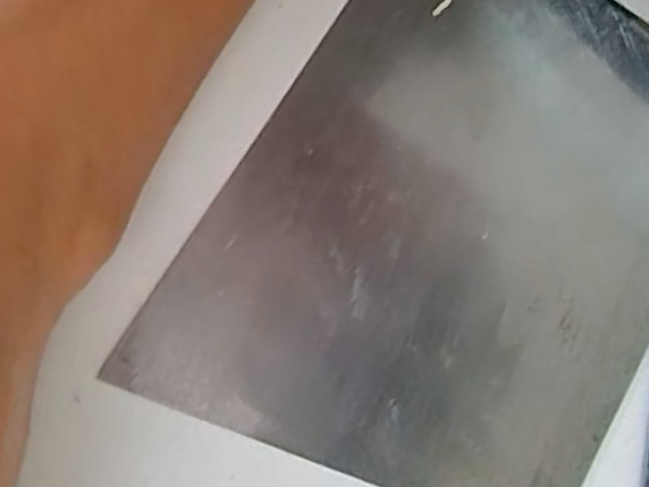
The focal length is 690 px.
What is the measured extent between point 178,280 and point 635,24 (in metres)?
0.12

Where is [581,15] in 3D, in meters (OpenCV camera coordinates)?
(0.063, -0.056, 0.160)

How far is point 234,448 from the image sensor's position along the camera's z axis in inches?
5.86

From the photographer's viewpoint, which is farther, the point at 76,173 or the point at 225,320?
the point at 225,320

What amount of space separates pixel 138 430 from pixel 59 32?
82 millimetres

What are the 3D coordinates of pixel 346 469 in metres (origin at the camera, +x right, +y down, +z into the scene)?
(0.005, 0.047, 0.146)

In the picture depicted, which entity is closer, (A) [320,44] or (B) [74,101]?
(B) [74,101]

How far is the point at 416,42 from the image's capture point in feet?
0.53

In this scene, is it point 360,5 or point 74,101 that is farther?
point 360,5

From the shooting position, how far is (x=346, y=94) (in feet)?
0.53

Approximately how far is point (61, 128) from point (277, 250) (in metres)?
0.05

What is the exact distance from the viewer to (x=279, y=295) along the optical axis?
0.505ft

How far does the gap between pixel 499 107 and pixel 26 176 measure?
10.1 cm

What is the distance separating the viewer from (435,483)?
143mm

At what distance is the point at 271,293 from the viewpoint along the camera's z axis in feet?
0.51

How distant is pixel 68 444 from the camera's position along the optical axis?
154 millimetres

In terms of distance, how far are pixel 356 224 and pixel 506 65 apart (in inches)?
2.10

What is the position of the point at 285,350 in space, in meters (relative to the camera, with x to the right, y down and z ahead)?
(-0.008, 0.023, 0.152)

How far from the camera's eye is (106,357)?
0.16 m

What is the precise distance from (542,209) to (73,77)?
100 mm

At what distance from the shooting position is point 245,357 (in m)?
0.15
